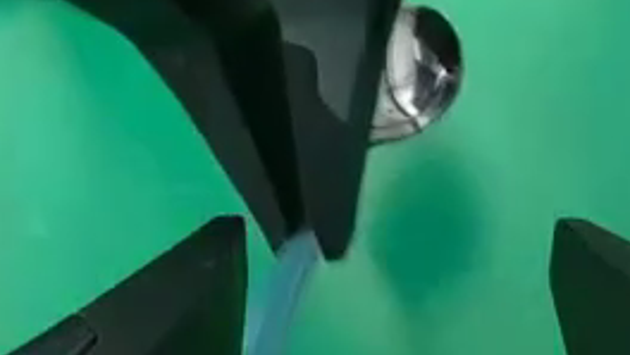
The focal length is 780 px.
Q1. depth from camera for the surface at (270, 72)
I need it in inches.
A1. 5.9

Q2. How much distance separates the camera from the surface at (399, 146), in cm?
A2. 26.6

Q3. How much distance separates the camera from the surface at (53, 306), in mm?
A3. 252

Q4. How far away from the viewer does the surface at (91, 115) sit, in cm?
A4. 31.6

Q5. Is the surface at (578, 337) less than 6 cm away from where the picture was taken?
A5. no

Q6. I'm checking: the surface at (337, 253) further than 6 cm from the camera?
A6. yes

